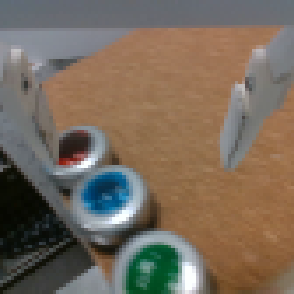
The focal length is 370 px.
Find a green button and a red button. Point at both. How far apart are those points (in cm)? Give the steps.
Green button: pixel (155, 267), depth: about 24.3 cm
Red button: pixel (71, 155), depth: about 34.3 cm
Gap across the image: about 10.5 cm
Depth gap = 34.3 - 24.3 = 10.0 cm
Straight-line distance = sqrt(gap across the image^2 + depth gap^2) = sqrt(10.5^2 + 10.0^2) = 14.5 cm
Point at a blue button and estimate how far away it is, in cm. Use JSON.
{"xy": [106, 194], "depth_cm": 29.8}
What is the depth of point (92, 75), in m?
0.506
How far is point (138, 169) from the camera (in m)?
0.363
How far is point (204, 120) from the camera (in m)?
0.383
